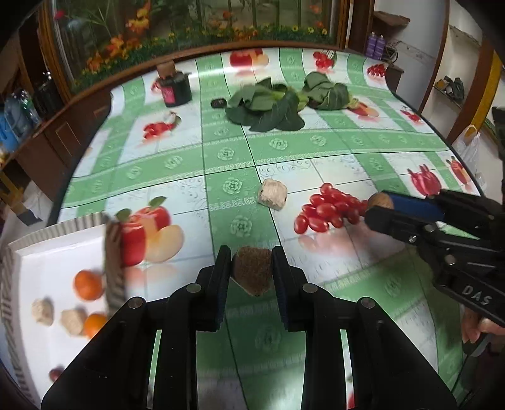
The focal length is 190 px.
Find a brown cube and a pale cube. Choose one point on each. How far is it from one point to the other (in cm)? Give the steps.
Brown cube: at (252, 271), depth ≈ 10.7 cm
Pale cube: at (272, 198), depth ≈ 17.1 cm
Offset across the image ≈ 4.8 cm
Depth offset = 17.1 - 10.7 = 6.4 cm
Straight-line distance = √(offset across the image² + depth offset²) = √(4.8² + 6.4²) = 8.0 cm
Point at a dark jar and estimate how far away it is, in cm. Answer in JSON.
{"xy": [175, 90], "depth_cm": 29.2}
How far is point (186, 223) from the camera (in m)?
0.182
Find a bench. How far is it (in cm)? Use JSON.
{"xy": [284, 164], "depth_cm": 22.2}
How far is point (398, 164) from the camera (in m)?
0.227
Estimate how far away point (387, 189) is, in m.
0.200
